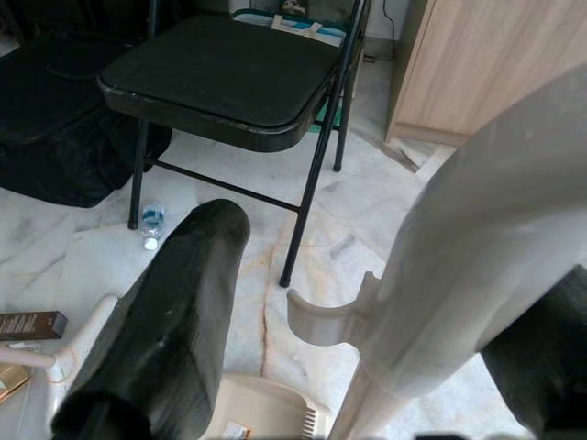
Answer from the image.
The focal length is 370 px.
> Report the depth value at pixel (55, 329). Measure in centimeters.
74.2
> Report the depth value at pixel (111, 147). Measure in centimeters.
94.8
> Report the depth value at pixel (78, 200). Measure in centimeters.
96.6
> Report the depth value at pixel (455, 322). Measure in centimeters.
7.2
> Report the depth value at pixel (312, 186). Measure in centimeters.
76.7
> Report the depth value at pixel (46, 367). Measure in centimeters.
56.1
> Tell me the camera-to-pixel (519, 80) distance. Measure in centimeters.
99.4
